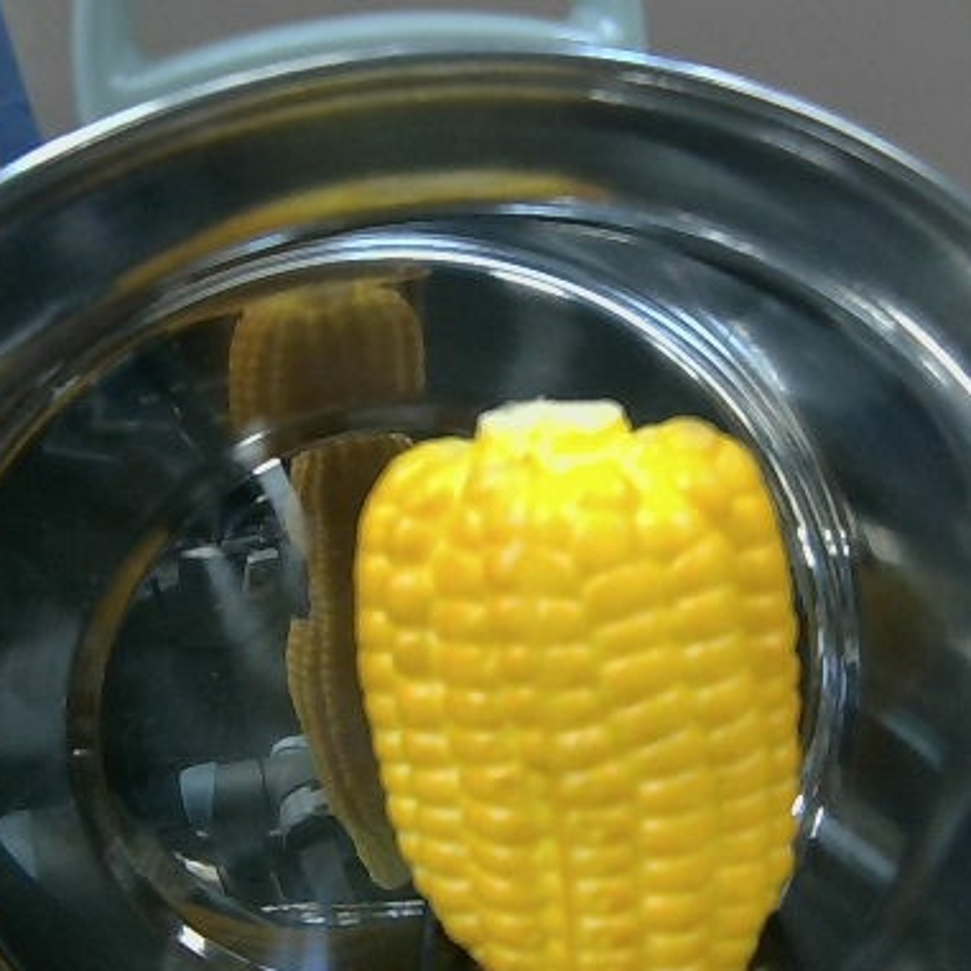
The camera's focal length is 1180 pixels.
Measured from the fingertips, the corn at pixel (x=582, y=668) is 6.0 centimetres away.
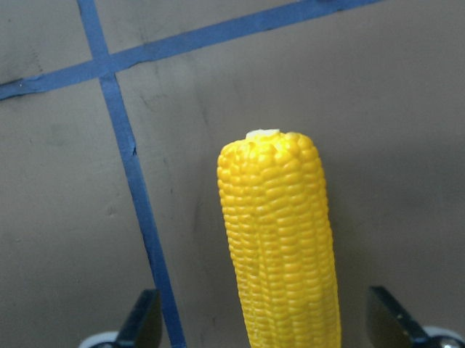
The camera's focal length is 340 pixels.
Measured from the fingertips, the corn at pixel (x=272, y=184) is 5.7 centimetres away.
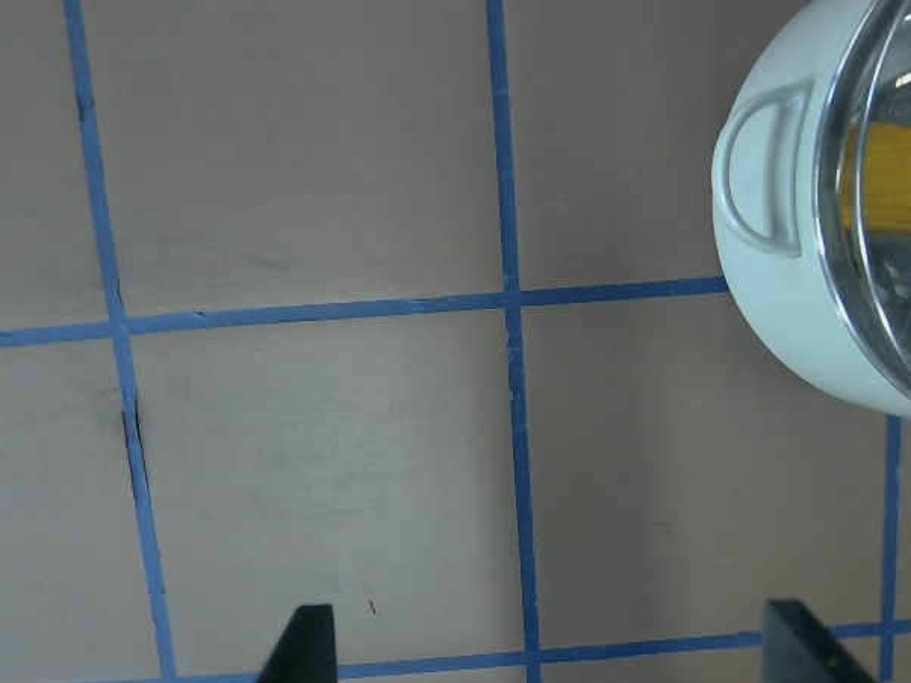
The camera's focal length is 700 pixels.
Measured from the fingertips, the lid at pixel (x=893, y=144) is 29.4 centimetres away.
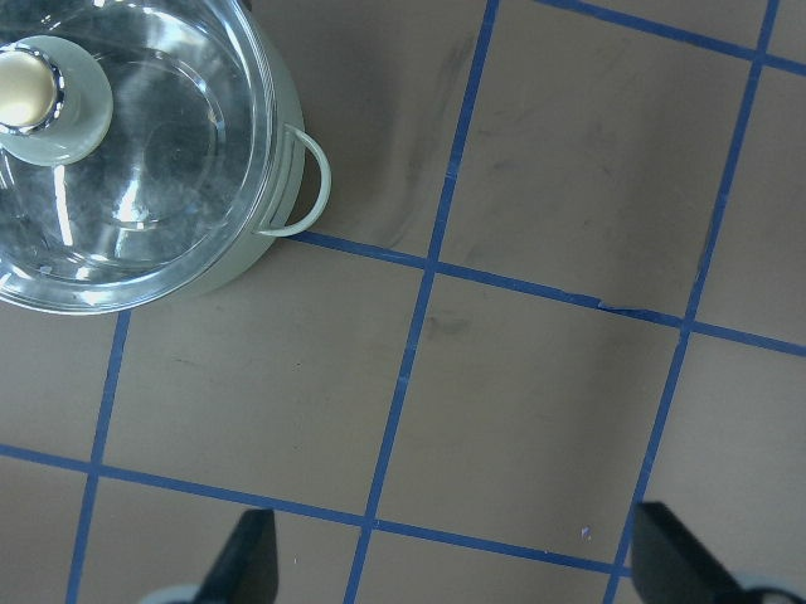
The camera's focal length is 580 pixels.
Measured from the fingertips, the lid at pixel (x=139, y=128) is 34.8 centimetres away.
